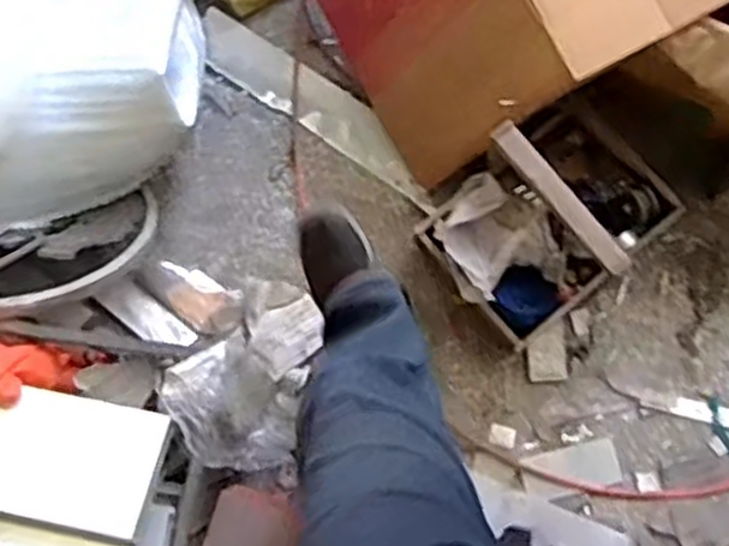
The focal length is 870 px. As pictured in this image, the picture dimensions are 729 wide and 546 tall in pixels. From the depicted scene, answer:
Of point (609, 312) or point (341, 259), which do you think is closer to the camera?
point (341, 259)

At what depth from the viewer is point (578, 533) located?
1370 millimetres

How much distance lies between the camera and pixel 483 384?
1.422 metres

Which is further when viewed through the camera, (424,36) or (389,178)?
(389,178)

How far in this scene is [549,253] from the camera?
1.359 meters

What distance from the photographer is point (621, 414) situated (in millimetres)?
1405

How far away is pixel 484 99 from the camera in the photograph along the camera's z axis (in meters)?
1.301

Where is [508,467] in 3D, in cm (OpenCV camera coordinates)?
(23.2, 30.4, 139.7)

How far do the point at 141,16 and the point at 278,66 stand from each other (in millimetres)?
345

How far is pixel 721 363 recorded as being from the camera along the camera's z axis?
4.658 feet

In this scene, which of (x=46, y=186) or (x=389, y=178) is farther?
(x=389, y=178)

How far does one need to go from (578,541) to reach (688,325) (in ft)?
1.293

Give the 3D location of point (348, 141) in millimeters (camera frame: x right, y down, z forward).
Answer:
(-24, -234, 1513)

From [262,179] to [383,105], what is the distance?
0.247 meters

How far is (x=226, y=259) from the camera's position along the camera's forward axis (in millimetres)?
1493

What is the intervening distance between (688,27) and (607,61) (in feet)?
0.443

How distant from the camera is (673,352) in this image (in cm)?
142.7

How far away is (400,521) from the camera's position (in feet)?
2.225

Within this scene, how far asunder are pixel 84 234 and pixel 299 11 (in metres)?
0.538

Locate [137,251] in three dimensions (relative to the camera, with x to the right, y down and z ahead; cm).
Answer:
(-36.1, -3.9, 141.5)

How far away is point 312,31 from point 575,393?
76.7cm
